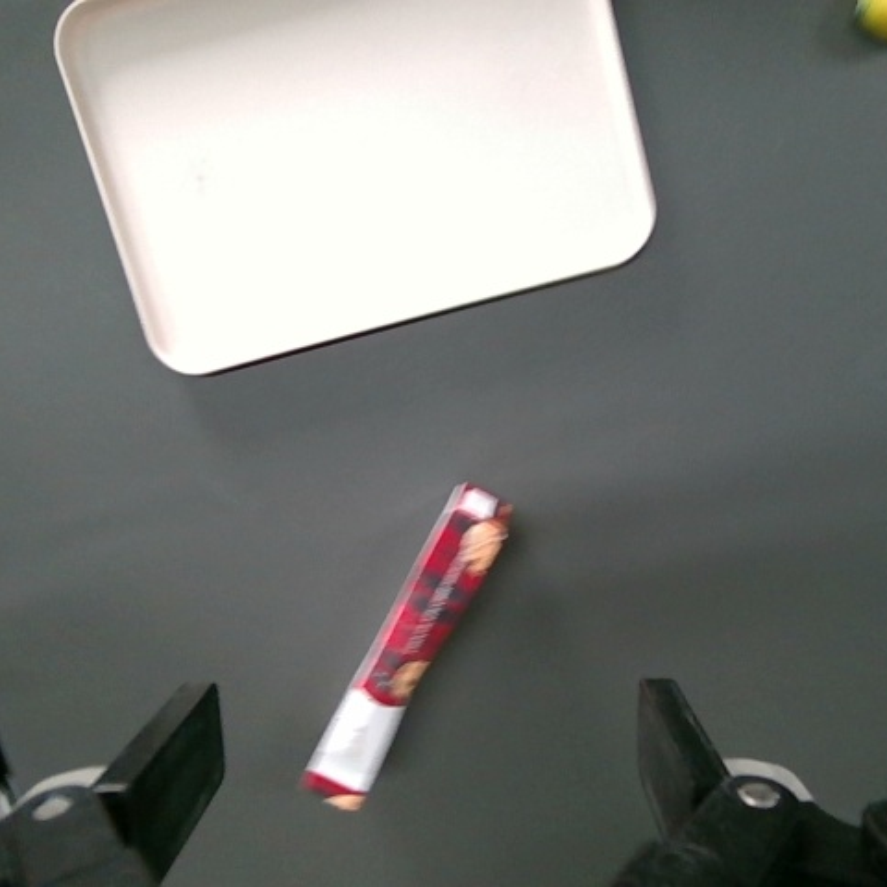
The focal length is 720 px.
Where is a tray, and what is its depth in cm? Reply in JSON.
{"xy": [350, 165], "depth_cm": 52.4}
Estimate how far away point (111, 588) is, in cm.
57.3
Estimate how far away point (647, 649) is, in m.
0.575
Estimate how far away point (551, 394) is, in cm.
54.3
